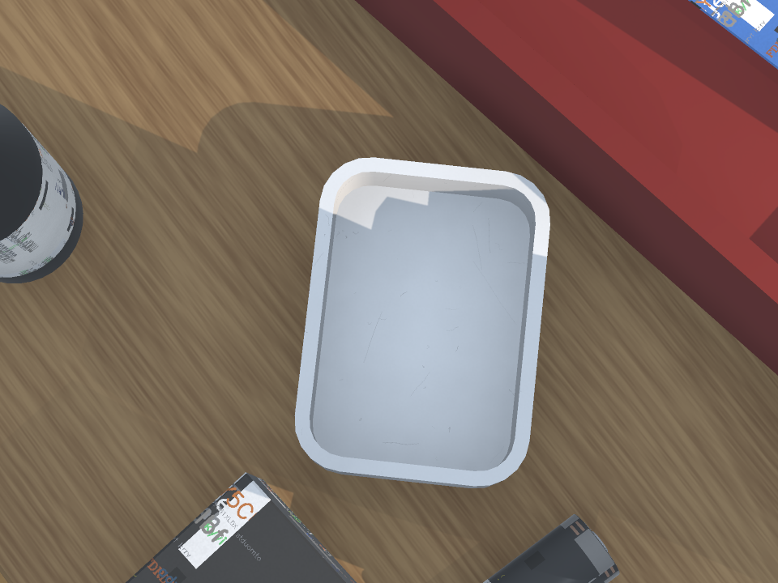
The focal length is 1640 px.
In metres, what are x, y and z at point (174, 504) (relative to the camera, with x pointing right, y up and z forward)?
(-0.077, -0.077, 0.588)

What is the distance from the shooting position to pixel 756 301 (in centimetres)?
53.9

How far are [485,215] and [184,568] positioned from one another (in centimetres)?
17.6

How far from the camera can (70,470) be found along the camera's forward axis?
0.59m

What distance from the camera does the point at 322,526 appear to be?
1.927ft

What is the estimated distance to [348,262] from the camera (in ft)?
1.96

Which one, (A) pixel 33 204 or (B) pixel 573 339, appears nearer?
(A) pixel 33 204

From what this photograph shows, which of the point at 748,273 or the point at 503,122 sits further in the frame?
the point at 503,122

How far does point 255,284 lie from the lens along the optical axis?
0.60m

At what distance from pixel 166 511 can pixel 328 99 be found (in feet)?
0.54

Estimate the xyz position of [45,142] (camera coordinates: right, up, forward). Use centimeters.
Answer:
(-12.8, 5.5, 60.8)

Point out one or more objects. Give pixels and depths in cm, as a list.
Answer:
- tray (423, 323): 59.5 cm

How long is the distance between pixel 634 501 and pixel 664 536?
0.02 meters

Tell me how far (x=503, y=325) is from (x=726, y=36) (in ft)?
0.45

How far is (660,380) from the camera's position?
595 millimetres

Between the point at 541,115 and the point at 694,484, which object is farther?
the point at 694,484

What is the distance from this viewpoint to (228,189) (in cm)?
60.6

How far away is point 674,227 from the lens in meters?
0.54
